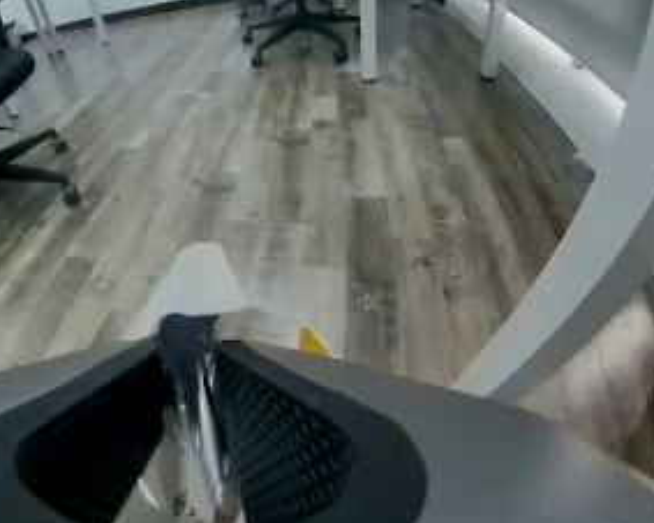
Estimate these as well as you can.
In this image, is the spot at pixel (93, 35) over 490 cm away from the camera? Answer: no
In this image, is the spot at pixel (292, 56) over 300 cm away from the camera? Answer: no
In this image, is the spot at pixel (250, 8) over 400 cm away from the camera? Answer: no
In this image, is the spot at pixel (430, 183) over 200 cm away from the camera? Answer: no
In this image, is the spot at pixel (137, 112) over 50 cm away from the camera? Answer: yes
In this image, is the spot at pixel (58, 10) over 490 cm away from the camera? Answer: no
